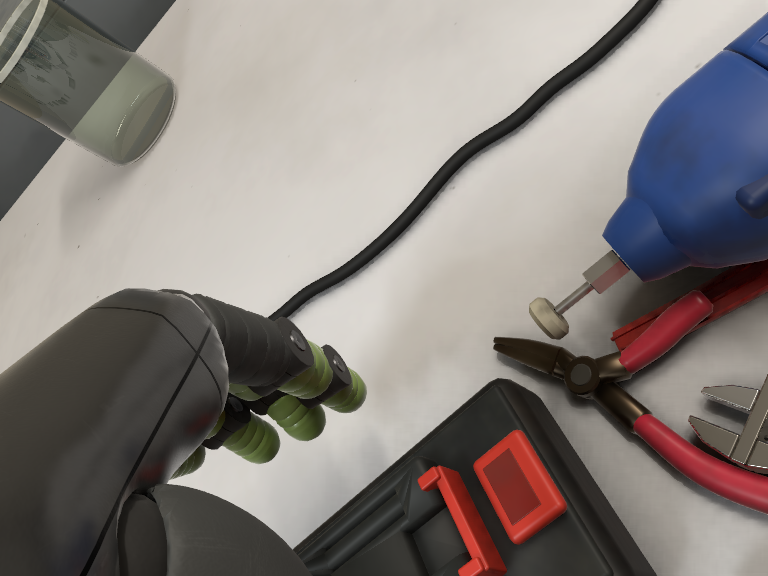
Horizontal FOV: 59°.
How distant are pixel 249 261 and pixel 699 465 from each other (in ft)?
0.835

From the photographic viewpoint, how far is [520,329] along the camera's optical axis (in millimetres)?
240

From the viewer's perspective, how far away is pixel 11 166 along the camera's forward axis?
2.392 feet

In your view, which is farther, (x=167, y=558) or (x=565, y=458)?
(x=565, y=458)

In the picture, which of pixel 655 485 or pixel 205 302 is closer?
pixel 205 302

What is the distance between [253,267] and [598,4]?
0.208 metres

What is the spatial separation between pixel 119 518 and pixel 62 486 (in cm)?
1.1

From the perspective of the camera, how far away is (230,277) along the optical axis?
0.377m

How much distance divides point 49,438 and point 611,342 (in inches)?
6.78

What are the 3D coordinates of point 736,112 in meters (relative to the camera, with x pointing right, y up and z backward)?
(0.087, 0.043, -0.168)

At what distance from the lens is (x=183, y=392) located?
0.377 ft

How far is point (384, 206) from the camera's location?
315 mm

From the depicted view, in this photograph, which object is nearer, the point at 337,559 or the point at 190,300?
the point at 190,300

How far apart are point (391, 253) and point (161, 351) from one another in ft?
0.622

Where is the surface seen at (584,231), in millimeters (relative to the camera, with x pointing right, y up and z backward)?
(70, 20, -239)

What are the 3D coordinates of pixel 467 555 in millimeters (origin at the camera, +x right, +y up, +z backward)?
(22, -71, -181)

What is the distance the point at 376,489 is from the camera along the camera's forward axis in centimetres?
20.8

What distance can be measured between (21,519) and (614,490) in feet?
0.543

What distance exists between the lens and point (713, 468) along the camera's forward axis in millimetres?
176

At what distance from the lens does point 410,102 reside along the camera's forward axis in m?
0.332

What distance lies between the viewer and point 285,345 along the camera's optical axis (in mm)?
175

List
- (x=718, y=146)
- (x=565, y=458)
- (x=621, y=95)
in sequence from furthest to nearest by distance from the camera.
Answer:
(x=621, y=95) → (x=565, y=458) → (x=718, y=146)

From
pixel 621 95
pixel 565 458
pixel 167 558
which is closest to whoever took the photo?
pixel 167 558
